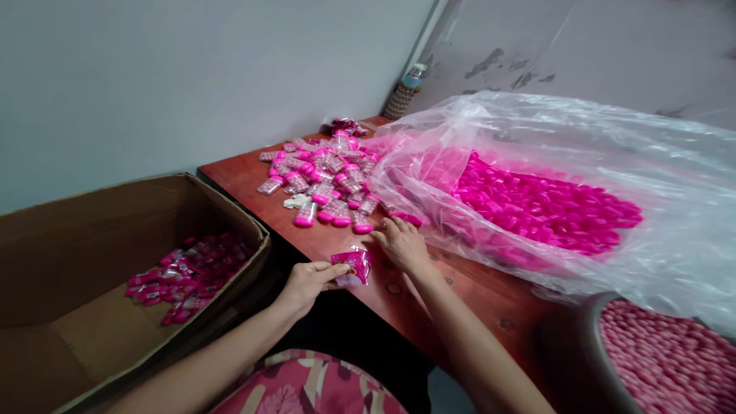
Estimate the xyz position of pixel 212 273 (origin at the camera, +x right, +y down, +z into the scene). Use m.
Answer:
(-0.532, 0.303, 0.593)

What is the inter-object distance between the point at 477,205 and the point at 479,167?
0.168 metres

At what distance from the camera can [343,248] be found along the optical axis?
389mm

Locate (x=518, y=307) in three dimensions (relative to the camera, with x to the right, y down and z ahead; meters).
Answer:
(0.275, 0.249, 0.421)

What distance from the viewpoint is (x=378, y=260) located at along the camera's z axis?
15.84 inches

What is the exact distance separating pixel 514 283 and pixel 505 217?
18.2cm

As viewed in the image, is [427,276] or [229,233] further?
[229,233]

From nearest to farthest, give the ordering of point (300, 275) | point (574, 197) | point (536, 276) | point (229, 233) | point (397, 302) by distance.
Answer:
point (300, 275) → point (397, 302) → point (536, 276) → point (574, 197) → point (229, 233)

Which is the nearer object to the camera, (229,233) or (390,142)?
(390,142)

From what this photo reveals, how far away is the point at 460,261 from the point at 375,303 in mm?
226

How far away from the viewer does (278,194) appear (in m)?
0.434

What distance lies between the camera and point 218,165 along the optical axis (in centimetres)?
44.3

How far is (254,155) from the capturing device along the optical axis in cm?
49.5

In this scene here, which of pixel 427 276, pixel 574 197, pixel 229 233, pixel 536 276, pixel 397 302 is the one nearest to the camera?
pixel 427 276

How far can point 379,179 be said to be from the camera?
1.490 feet

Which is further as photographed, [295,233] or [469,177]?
[469,177]

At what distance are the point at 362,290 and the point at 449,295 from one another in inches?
5.37

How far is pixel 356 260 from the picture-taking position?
1.029ft

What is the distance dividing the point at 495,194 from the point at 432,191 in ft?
0.563

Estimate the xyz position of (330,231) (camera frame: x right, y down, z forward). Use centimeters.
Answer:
(-8.2, 7.0, 41.3)

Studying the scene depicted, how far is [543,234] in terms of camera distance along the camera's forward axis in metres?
0.464

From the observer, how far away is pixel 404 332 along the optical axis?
32.5cm

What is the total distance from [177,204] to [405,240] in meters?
0.581
